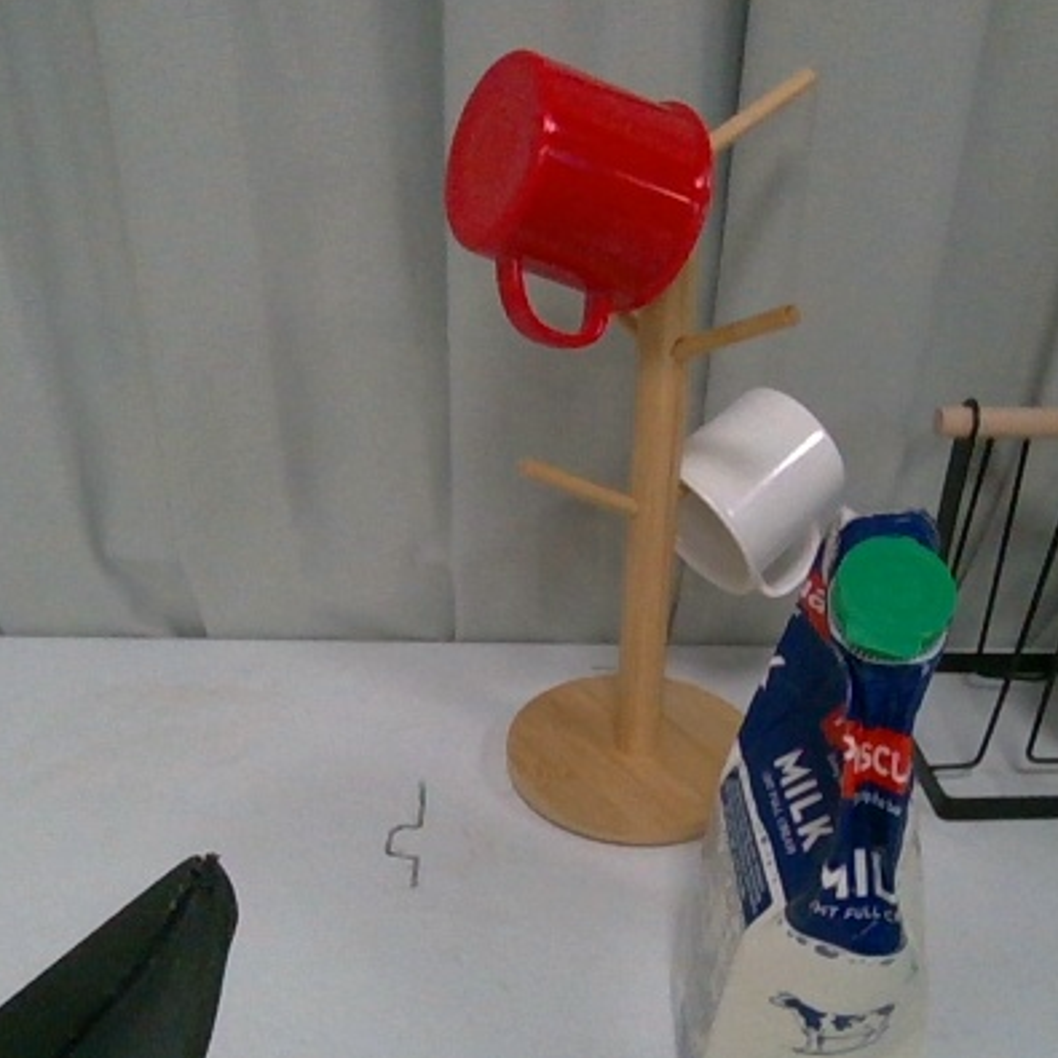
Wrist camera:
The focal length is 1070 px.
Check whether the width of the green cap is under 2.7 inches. yes
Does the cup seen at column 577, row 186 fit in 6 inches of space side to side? yes
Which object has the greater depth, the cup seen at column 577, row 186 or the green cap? the cup
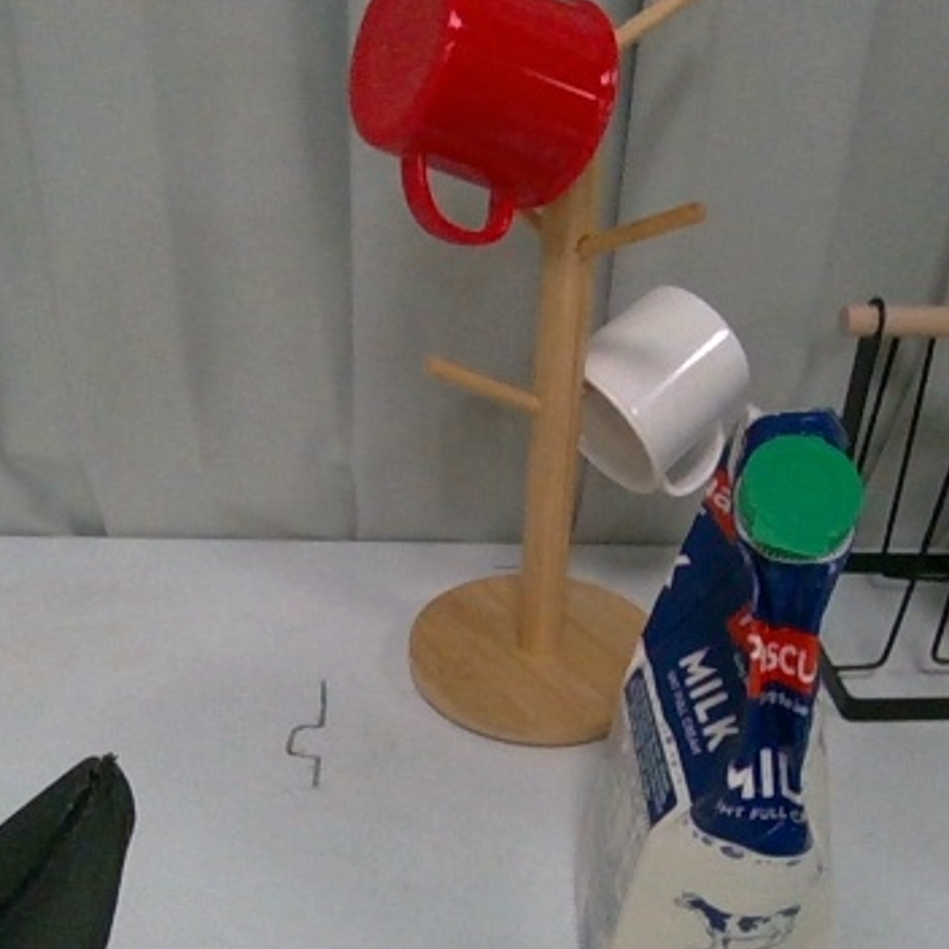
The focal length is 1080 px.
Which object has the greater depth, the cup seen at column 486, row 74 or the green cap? the cup
